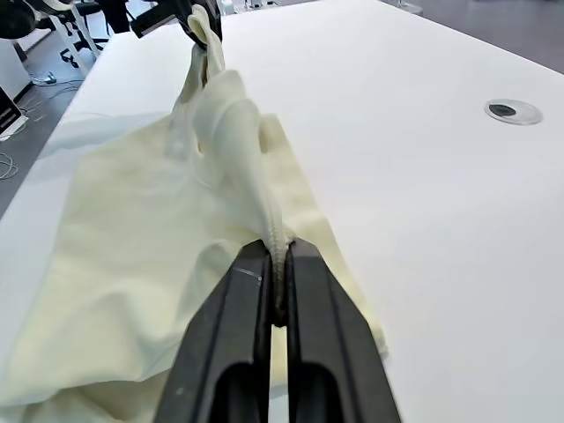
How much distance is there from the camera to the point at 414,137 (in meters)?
0.293

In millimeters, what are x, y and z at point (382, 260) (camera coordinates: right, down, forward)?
(74, 25, 196)

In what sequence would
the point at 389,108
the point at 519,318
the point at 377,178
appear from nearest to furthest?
the point at 519,318 < the point at 377,178 < the point at 389,108

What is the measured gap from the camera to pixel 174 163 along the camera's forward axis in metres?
0.269

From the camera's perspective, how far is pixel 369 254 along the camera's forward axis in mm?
200

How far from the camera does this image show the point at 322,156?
284 mm

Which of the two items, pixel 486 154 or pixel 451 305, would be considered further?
pixel 486 154

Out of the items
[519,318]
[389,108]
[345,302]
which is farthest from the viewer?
[389,108]

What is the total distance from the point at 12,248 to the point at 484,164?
43.7 cm

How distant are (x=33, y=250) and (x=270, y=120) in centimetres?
27.2

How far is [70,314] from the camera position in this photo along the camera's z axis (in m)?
0.163

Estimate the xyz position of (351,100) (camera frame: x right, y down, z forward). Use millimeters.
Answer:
(93, -168, 358)

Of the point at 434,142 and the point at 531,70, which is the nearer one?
the point at 434,142

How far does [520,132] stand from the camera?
0.284m

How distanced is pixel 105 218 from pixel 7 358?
0.112 meters

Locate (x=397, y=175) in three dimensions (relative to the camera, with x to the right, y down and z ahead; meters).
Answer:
(0.110, -0.048, 0.256)

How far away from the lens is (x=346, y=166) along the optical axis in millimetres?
270

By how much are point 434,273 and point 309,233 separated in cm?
9.2

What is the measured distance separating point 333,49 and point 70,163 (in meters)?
0.450

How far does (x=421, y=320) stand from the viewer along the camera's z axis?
6.53 inches

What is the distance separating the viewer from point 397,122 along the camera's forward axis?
1.032ft

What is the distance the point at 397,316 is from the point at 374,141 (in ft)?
0.650

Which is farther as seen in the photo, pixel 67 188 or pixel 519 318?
pixel 67 188
